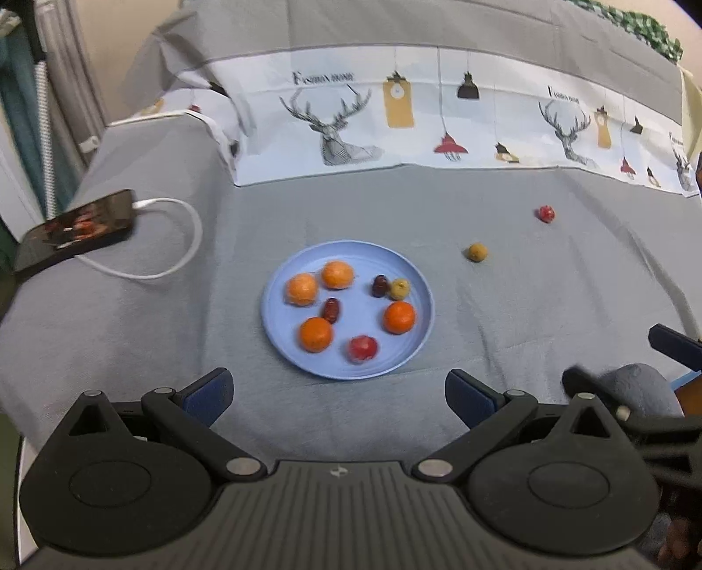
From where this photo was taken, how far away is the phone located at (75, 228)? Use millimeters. Approximately 255mm.
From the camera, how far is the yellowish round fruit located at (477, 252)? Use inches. Approximately 17.3in.
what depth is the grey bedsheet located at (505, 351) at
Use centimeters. Approximately 35.4cm.
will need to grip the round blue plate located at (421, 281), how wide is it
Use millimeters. Approximately 203mm.
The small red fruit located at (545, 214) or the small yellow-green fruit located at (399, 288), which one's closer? The small yellow-green fruit.
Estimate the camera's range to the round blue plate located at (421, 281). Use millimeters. Approximately 398mm.
